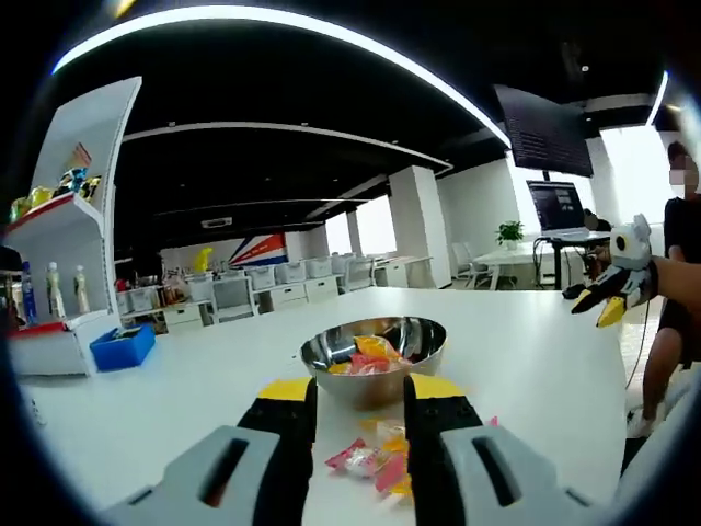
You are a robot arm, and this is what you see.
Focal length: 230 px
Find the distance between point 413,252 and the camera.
about 447.4 cm
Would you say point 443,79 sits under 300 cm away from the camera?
yes
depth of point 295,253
about 600.0 cm
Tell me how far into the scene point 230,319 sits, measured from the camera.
about 200.1 cm
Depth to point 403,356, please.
about 32.2 cm
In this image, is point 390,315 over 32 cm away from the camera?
yes
